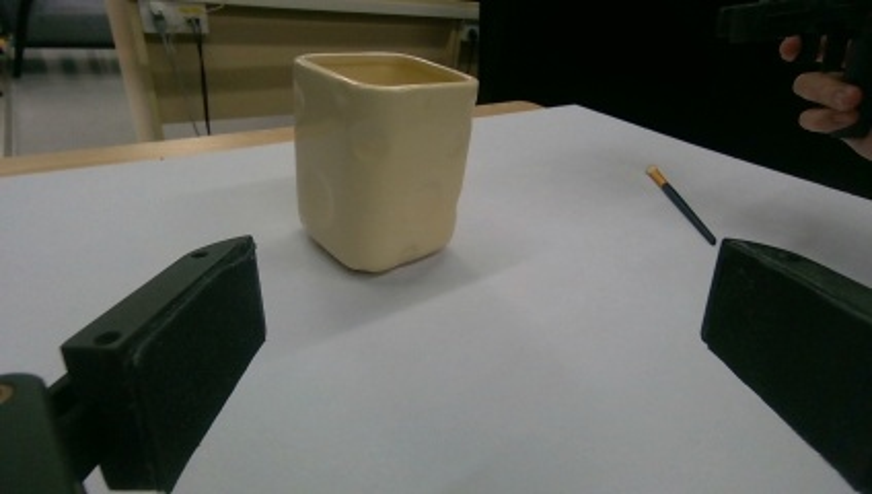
Edge to edge, the cup located at (381,159) spans 0.099 m.
The nearer to the camera, of the cup located at (381,159) and the pencil located at (681,206), is the cup.
Measured end to end, the cup located at (381,159) is approximately 0.139 m.
As the crow flies, the cup located at (381,159) to the pencil located at (681,206) is 0.313 m.
